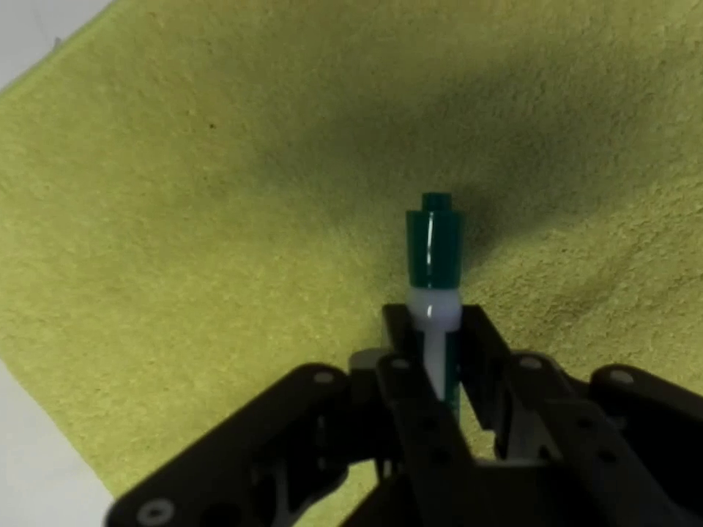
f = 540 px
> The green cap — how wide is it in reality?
0.016 meters.
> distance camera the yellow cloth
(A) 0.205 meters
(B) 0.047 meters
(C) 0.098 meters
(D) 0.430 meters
A
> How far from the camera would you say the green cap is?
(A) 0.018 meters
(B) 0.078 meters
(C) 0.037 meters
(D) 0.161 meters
D
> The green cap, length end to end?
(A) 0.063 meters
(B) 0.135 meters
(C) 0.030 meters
C
